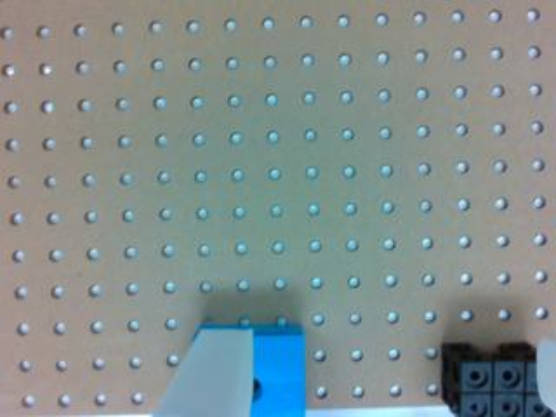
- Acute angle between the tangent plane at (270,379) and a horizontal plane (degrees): 2
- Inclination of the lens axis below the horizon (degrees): 88
